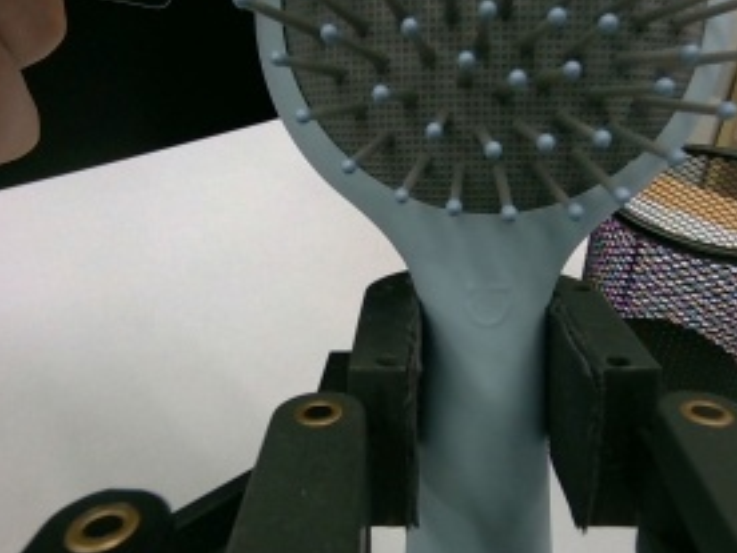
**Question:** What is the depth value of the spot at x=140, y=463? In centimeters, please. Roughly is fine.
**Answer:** 24

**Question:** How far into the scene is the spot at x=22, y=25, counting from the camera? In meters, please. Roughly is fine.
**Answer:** 0.10

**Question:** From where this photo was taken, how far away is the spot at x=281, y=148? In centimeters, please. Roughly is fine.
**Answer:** 50

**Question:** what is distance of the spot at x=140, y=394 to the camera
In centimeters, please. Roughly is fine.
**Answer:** 27

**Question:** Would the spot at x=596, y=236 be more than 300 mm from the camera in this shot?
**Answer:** no

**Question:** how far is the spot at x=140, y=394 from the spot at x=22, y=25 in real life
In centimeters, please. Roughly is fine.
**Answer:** 19

